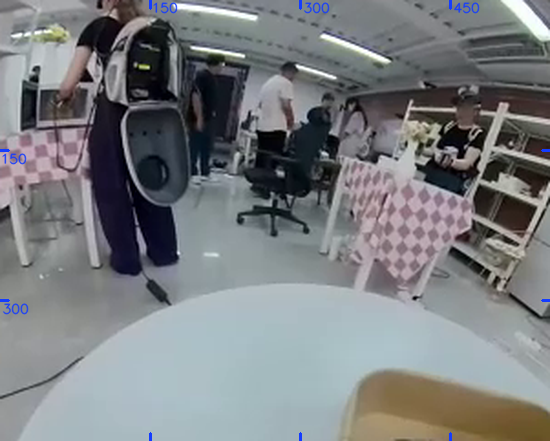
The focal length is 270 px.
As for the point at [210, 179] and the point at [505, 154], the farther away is the point at [210, 179].
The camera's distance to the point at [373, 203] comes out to 1.41 m.
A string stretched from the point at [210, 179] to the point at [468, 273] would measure 3.71 m.
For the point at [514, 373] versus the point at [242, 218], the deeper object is the point at [242, 218].
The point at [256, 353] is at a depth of 0.24 m.
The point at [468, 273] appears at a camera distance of 2.46 m.
